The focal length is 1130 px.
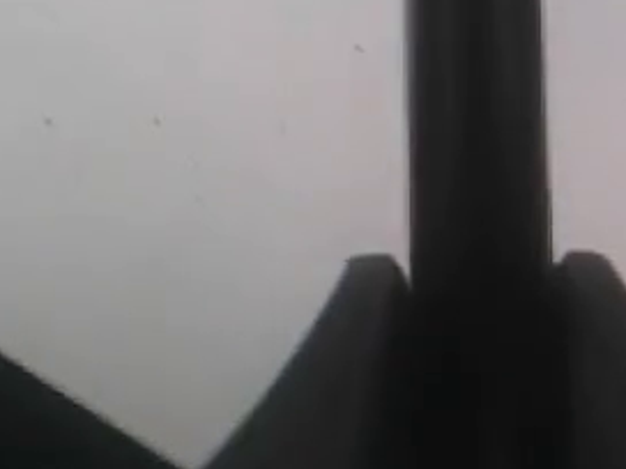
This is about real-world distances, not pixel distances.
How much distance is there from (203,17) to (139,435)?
12.3 centimetres

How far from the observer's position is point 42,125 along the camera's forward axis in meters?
0.352

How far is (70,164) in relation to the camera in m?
0.351

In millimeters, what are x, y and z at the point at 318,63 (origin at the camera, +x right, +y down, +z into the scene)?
(1, -51, 336)

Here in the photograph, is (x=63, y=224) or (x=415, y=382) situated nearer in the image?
(x=415, y=382)

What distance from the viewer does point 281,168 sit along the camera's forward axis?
33.9 cm

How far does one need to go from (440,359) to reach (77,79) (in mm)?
267

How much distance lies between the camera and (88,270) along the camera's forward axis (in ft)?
1.147

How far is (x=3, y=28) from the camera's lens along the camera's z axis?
13.93 inches

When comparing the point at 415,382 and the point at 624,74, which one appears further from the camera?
the point at 624,74

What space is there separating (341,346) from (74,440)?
26.3cm

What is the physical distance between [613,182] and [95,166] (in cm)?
15.3

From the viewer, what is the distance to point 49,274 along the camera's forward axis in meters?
0.352

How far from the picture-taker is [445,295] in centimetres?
11.0

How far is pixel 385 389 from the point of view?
0.097 m

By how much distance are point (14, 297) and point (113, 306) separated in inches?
1.17

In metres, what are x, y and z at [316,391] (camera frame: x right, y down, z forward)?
(0.000, 0.013, 0.094)

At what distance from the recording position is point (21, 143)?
0.353 meters

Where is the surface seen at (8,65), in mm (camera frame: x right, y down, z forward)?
(-91, -52, 354)
